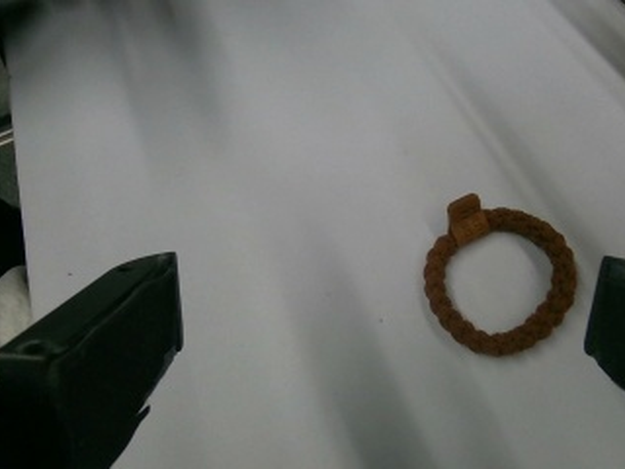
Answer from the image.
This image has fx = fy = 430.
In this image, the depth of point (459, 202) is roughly 0.155 m.
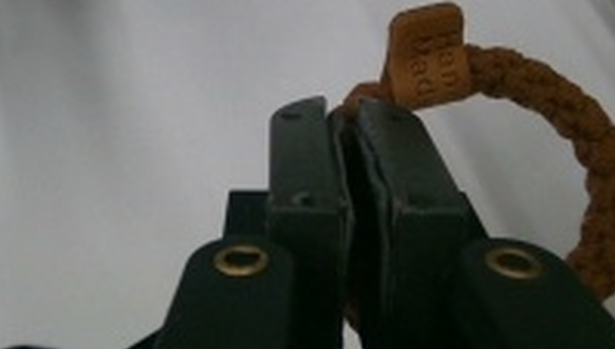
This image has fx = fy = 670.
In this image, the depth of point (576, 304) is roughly 0.065 m.
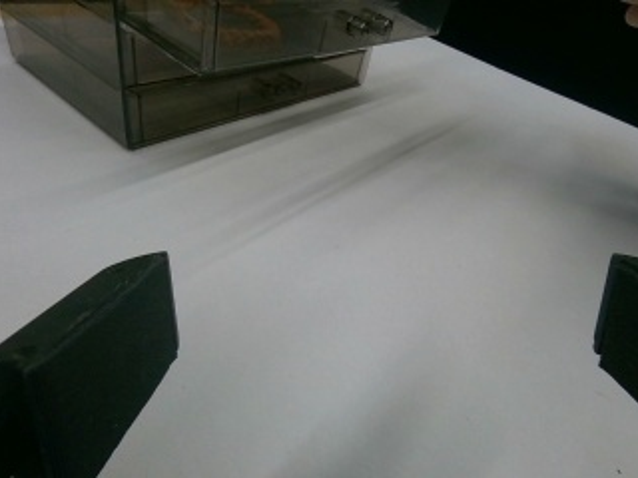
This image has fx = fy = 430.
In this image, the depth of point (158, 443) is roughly 0.144 m.
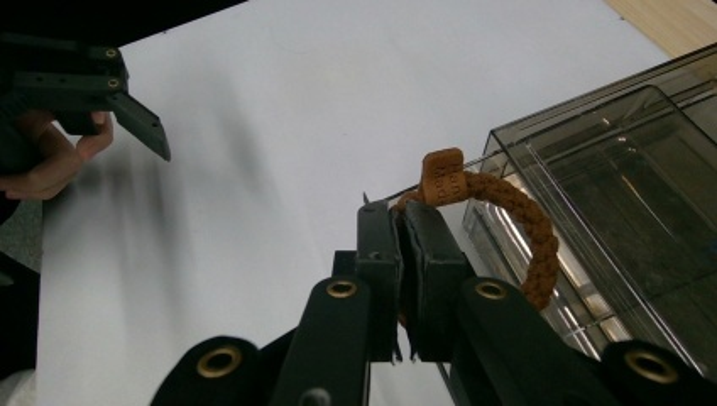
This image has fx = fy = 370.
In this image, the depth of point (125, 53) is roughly 0.379 m.
